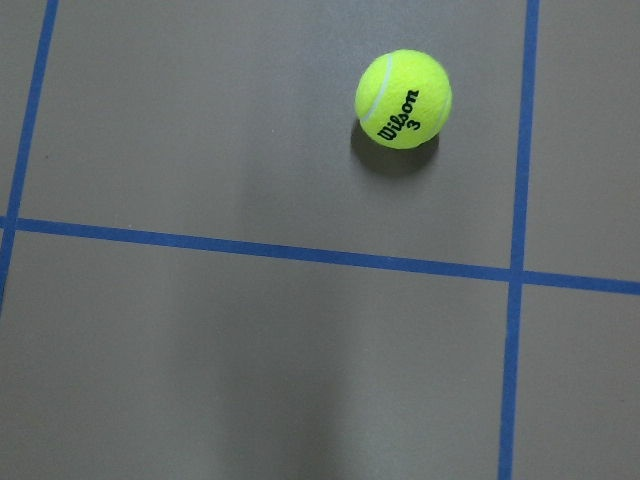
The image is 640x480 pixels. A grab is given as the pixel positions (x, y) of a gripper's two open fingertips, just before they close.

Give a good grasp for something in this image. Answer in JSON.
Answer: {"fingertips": [[344, 86], [461, 121]]}

